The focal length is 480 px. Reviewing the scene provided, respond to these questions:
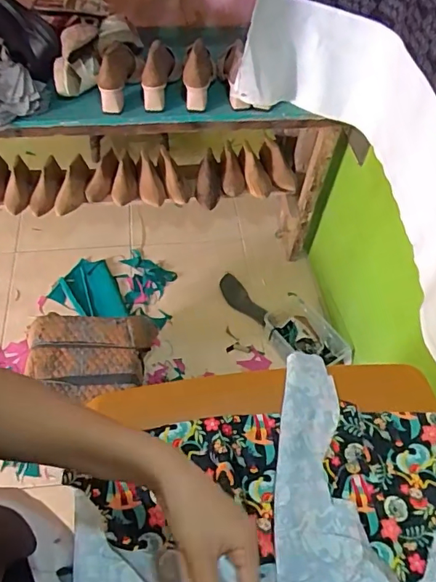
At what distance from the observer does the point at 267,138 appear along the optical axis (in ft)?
5.267

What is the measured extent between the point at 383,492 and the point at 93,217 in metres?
1.381

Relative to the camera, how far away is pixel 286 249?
5.454 ft

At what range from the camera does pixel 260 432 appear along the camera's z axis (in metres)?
0.602

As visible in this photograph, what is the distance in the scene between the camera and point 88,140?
1815 mm

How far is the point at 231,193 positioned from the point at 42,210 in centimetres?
58.0

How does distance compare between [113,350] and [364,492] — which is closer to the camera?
[364,492]

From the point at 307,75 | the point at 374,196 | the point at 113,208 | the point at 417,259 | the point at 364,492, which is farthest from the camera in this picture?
the point at 113,208

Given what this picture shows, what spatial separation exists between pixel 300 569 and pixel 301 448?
0.130m

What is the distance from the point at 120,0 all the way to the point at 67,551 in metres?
1.358

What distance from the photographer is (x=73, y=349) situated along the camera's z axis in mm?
1141

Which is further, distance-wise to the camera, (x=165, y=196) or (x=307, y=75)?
(x=165, y=196)

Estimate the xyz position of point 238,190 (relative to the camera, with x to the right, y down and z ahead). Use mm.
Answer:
(65, -317, 1524)

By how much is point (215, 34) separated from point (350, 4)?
1.546 feet

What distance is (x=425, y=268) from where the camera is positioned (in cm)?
87.4

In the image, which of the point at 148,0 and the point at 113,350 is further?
the point at 148,0

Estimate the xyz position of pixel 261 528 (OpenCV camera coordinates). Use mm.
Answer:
(49, 269, 545)

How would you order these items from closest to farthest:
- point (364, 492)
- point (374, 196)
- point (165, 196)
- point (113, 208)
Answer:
point (364, 492)
point (374, 196)
point (165, 196)
point (113, 208)

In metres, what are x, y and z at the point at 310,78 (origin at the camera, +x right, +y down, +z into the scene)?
(0.217, -0.501, 1.144)

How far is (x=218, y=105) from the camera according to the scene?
45.79 inches

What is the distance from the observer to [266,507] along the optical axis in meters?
0.556

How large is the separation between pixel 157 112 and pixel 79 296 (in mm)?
672

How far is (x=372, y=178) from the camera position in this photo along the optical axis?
125.8cm
